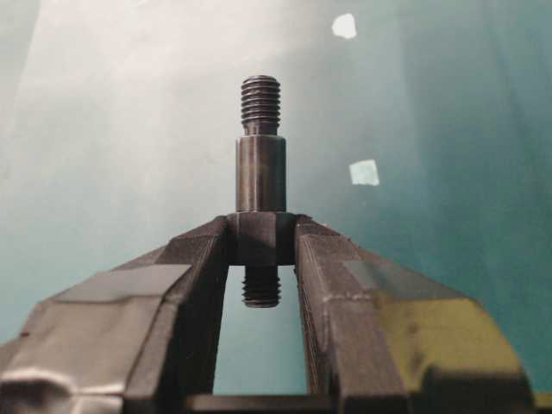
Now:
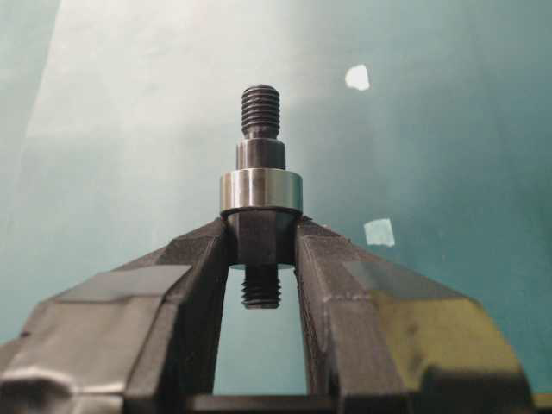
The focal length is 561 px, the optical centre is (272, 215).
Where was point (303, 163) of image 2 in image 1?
[290, 115]
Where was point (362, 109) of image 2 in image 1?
[349, 60]
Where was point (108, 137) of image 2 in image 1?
[100, 88]
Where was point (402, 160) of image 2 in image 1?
[386, 109]
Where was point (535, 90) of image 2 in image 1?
[517, 40]
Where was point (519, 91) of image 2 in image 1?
[502, 41]
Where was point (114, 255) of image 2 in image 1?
[108, 201]
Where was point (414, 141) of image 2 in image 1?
[398, 90]
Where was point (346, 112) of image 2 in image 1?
[333, 62]
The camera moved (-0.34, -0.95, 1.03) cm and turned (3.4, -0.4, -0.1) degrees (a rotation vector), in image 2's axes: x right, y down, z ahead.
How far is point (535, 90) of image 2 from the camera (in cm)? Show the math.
Match in image 1: (517, 40)
Lens distortion: small
Without the rotation = (517, 40) rotated by (-3.4, 0.4, 0.1) degrees = (518, 76)
Parallax in x = 518 - 535 = -17 px
Pixels from centre = 518 - 272 = 246 px
Depth = (focal length * move right - pixels from centre * move ahead) / parallax = (561 * (-0.34) - 246 * 1.03) / (-17) = (-190.74 - 253.38) / (-17) = -444.12 / (-17) = 26.1 cm
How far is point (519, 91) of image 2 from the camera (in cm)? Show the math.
Match in image 1: (502, 41)
Lens distortion: small
Without the rotation = (502, 41) rotated by (-3.4, 0.4, 0.1) degrees = (503, 77)
Parallax in x = 503 - 519 = -16 px
Pixels from centre = 503 - 272 = 231 px
Depth = (focal length * move right - pixels from centre * move ahead) / parallax = (561 * (-0.34) - 231 * 1.03) / (-16) = (-190.74 - 237.93) / (-16) = -428.67 / (-16) = 26.8 cm
